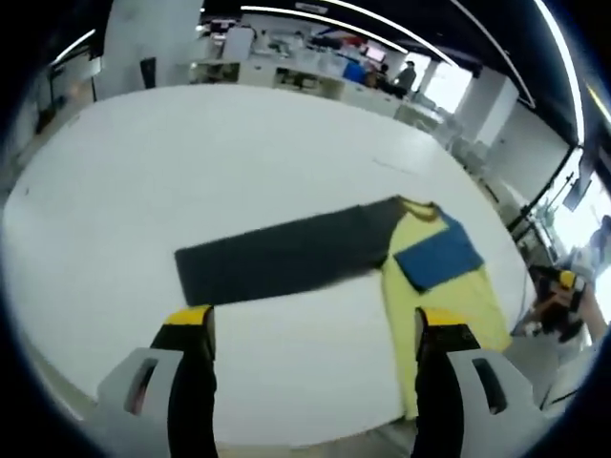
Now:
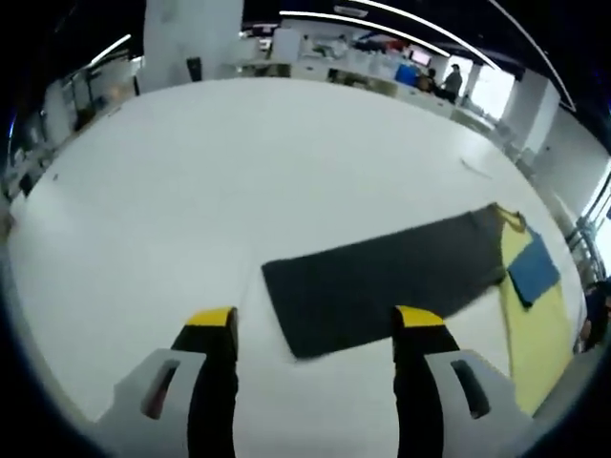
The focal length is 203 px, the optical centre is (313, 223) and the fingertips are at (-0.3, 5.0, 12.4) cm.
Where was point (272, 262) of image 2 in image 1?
[181, 250]
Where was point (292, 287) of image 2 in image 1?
[198, 271]
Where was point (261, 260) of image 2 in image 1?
[177, 251]
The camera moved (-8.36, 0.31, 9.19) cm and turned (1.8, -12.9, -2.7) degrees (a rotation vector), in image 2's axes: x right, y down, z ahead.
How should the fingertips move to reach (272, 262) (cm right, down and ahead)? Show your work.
Match in image 1: (181, 250)
Lens distortion: too large to triangulate
Depth: about 17.5 cm
Right of the camera: about -3.6 cm
Down from the camera: about 3.5 cm
Offset = (right, down, depth) - fingertips = (-3.6, 3.5, 17.5) - (-0.3, 5.0, 12.4) = (-3.3, -1.5, 5.1) cm
Between the fingers? no
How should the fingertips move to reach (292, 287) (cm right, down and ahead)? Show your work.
Match in image 1: (198, 271)
Lens distortion: too large to triangulate
Depth: about 16.2 cm
Right of the camera: about -1.7 cm
Down from the camera: about 5.3 cm
Offset = (right, down, depth) - fingertips = (-1.7, 5.3, 16.2) - (-0.3, 5.0, 12.4) = (-1.4, 0.3, 3.8) cm
Between the fingers? no
